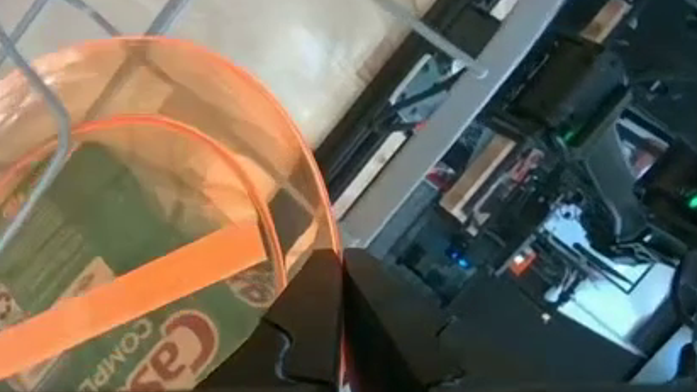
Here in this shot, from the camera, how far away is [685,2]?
5.963ft

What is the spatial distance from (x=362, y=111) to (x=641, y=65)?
5.639 feet

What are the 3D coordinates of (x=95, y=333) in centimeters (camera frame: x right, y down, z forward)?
(-5.8, 3.2, 12.3)

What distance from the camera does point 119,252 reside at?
0.420ft

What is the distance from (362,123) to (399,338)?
0.405m

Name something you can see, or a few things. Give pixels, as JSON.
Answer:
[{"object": "clear orange plate", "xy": [124, 218]}]

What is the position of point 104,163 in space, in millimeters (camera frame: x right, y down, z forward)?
(-61, -8, 133)

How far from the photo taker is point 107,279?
0.127 m

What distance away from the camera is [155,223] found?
12.9 cm

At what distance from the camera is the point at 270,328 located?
0.072 metres

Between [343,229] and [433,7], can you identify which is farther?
[433,7]

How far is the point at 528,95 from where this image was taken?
426 mm

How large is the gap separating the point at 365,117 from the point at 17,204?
0.355 m

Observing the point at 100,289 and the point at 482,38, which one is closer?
the point at 100,289

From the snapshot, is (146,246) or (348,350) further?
(146,246)

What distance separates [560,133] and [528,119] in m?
0.025

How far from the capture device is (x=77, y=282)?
12.7 centimetres

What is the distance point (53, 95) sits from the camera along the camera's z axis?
134 mm
